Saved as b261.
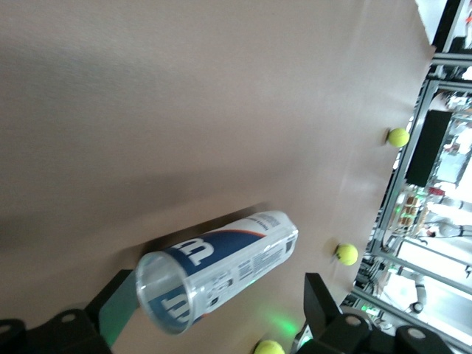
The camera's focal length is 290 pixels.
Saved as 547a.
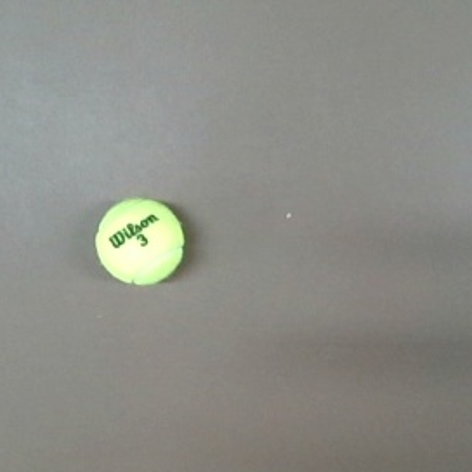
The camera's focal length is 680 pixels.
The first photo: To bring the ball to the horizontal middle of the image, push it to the left.
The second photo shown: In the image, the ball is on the left.
